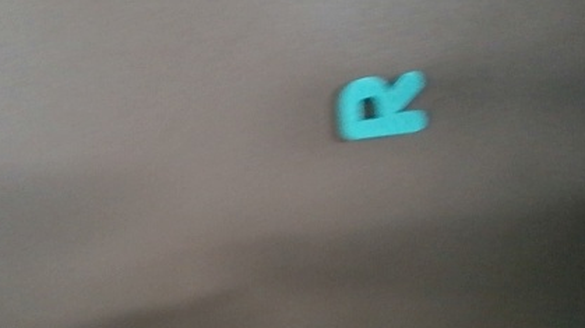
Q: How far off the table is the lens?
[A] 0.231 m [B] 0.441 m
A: A
